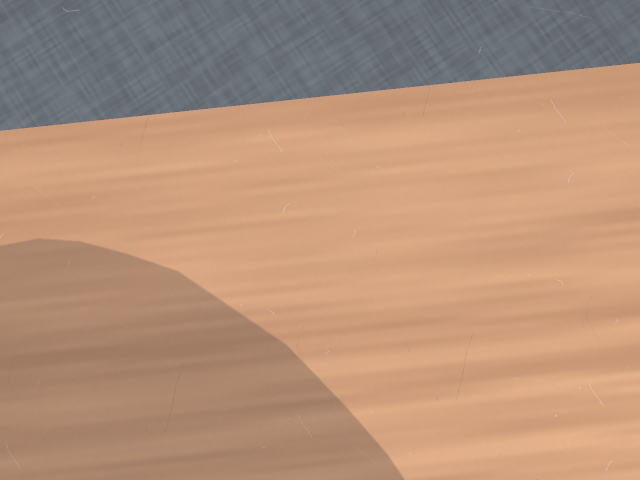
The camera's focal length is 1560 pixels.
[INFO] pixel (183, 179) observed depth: 0.291 metres
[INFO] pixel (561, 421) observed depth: 0.283 metres
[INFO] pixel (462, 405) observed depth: 0.284 metres
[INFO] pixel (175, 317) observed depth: 0.287 metres
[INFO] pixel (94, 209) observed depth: 0.290 metres
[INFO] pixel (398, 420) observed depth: 0.283 metres
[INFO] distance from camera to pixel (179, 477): 0.282 metres
